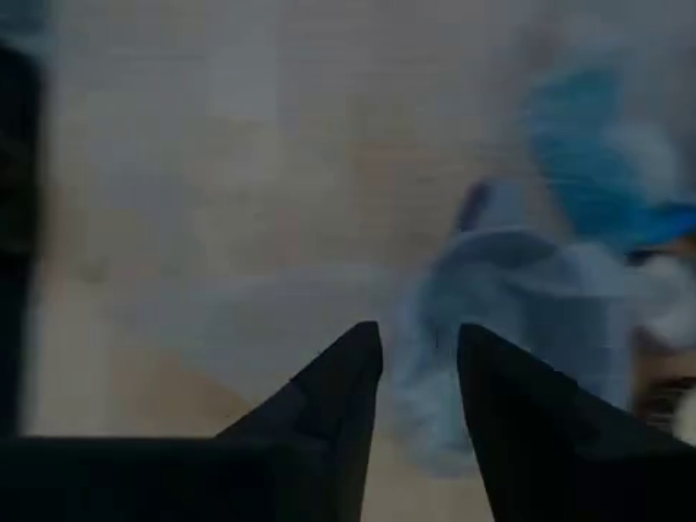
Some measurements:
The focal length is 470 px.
the spot at (628, 225) depth estimate (cm): 25
sensor-to-spot at (382, 208) distance (cm): 27
the spot at (42, 379) camera range (cm): 22
est. distance the spot at (442, 231) to the spot at (382, 208) (cm): 4
